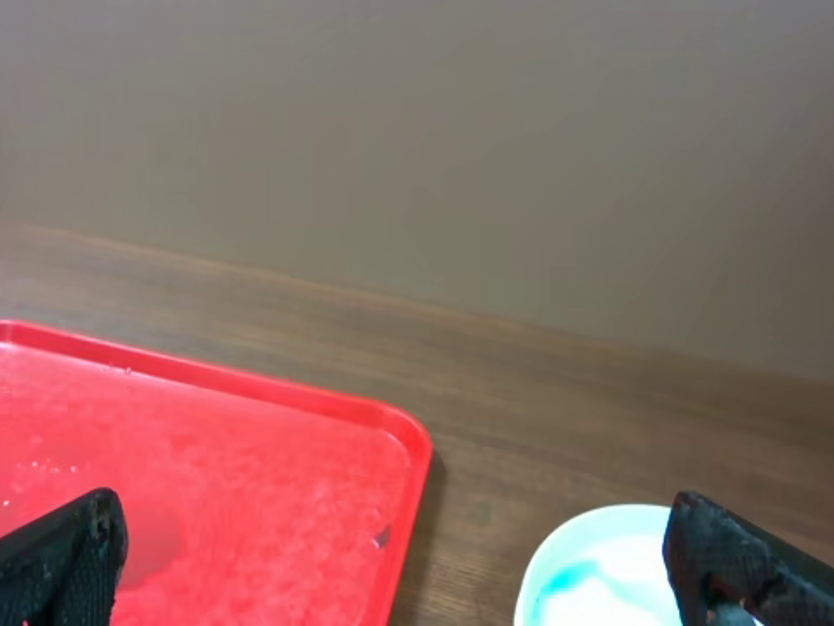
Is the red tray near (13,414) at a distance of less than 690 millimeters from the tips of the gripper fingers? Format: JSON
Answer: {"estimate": true}
